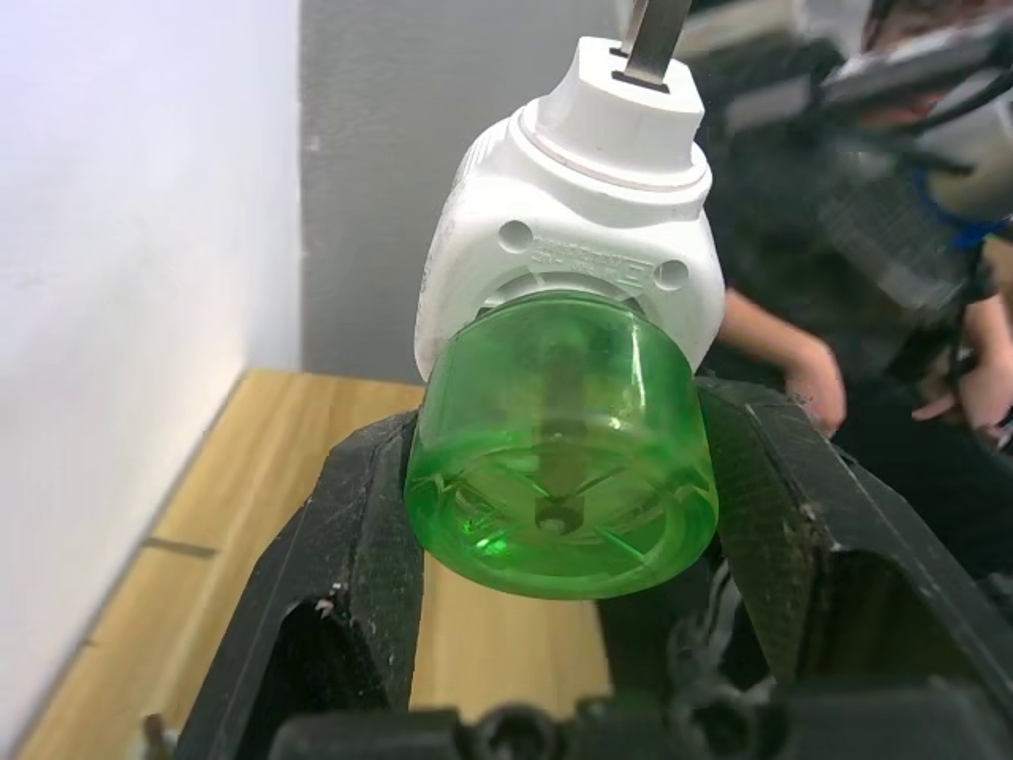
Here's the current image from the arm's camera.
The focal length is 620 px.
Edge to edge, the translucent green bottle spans 4.0 centimeters.
